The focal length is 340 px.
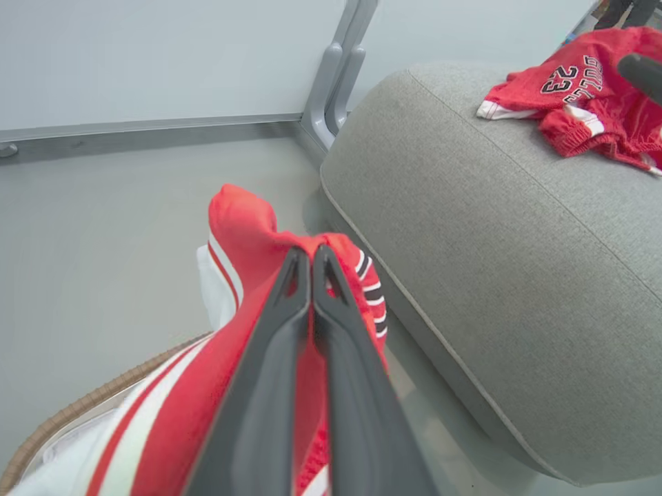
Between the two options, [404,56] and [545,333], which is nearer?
[545,333]

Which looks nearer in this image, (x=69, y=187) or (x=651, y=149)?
(x=651, y=149)

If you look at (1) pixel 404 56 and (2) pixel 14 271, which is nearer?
(2) pixel 14 271

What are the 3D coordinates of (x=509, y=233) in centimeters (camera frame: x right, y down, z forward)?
(19.0, -1.6, 37.3)

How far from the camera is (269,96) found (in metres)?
0.664

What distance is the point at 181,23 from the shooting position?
458 mm

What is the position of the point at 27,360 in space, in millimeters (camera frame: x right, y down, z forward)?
(-351, 132, 353)

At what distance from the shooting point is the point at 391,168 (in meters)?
0.452

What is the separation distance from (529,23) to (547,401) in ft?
3.511

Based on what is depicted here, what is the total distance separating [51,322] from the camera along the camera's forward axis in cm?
38.5

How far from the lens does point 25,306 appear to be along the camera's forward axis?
0.381m

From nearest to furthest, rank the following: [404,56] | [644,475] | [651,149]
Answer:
1. [644,475]
2. [651,149]
3. [404,56]

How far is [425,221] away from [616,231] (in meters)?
0.186

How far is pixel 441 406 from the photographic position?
543 millimetres

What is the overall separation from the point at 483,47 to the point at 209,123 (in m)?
0.806

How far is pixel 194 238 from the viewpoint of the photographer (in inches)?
21.21

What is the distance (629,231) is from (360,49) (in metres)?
0.578

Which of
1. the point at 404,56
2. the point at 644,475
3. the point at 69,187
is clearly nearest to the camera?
the point at 644,475

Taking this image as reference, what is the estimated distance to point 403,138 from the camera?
433 mm

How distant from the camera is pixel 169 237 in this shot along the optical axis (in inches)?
20.55

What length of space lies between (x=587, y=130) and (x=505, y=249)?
14.6 cm

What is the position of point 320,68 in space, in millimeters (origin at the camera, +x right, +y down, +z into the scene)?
(-21, -371, 677)
